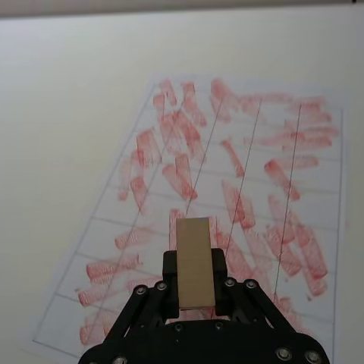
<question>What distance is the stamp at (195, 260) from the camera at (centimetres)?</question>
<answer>I'd estimate 15.1 centimetres.</answer>
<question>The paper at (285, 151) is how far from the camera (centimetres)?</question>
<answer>Around 26.3 centimetres.</answer>
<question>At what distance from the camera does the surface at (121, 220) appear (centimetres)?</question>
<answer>Estimated at 24.9 centimetres.</answer>
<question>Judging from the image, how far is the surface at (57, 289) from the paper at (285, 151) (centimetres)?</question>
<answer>Approximately 21.9 centimetres.</answer>
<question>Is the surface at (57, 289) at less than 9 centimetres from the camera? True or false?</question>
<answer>False.</answer>
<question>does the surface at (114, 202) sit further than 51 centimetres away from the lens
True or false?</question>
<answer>False.</answer>
